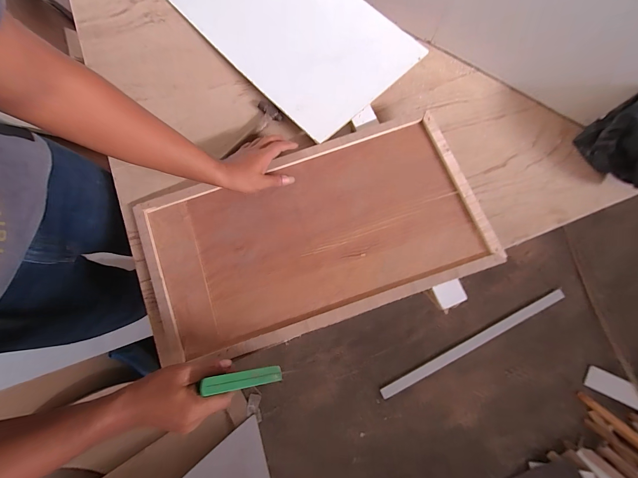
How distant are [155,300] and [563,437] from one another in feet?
5.122

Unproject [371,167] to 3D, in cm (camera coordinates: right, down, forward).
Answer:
(10.4, -14.2, 56.1)

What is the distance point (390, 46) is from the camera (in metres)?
0.631

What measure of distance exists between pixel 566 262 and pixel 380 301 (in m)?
1.285

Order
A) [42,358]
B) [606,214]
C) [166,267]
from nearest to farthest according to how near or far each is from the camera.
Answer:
[166,267]
[42,358]
[606,214]

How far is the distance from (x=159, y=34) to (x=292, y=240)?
593mm

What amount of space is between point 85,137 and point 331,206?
38.1 centimetres

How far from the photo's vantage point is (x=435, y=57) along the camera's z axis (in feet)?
2.268

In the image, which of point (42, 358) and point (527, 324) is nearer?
point (42, 358)

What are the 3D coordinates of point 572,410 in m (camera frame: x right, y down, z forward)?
(1.046, 0.706, 1.156)

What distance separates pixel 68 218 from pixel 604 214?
6.191 feet

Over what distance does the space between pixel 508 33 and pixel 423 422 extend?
1.308m

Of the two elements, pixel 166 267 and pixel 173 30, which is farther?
pixel 173 30

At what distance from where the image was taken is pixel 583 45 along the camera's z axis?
1.799 ft

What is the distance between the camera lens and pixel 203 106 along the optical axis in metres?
0.629

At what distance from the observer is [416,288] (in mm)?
511

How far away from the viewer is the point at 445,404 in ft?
3.780

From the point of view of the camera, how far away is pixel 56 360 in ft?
2.381

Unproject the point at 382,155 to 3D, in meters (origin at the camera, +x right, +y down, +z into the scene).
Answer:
(0.128, -0.170, 0.569)

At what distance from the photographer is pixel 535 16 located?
556mm

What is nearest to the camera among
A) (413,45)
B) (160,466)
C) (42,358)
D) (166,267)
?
(166,267)

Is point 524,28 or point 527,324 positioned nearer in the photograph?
point 524,28

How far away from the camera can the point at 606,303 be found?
1.237 meters
